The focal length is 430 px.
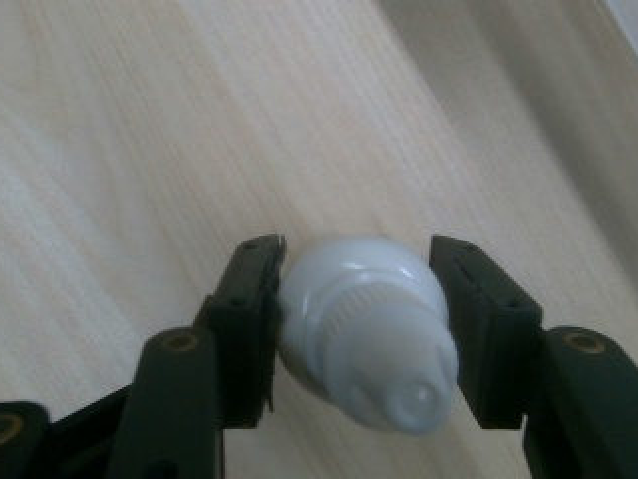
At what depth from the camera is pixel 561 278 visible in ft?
0.415

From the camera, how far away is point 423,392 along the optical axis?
6.1 centimetres

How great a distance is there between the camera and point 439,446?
12.6cm

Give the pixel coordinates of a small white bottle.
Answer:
(361, 330)

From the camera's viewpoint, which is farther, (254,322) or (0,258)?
(0,258)

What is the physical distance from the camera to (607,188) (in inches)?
4.98

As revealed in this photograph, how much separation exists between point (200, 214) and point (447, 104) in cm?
7.6

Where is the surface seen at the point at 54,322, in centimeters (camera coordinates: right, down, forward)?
(-7.4, 2.3, 12.0)

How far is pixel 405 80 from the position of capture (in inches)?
4.83

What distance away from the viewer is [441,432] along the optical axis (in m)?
0.125

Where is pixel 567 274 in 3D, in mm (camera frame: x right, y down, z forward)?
(72, 10, 127)

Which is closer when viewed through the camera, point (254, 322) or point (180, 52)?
point (254, 322)

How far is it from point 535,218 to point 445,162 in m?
0.031

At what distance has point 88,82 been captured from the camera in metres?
0.118

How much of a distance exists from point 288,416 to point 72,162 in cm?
9.3

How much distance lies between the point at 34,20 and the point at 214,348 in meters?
0.110

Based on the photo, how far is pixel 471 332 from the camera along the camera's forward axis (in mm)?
78
